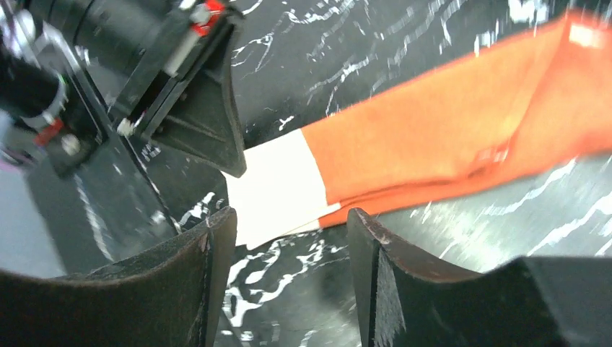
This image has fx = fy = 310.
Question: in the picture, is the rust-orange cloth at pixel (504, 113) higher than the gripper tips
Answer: Yes

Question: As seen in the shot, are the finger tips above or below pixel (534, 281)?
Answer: Above

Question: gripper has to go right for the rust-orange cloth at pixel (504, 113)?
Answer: Yes

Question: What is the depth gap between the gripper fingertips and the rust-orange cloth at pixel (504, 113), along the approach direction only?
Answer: 78 mm

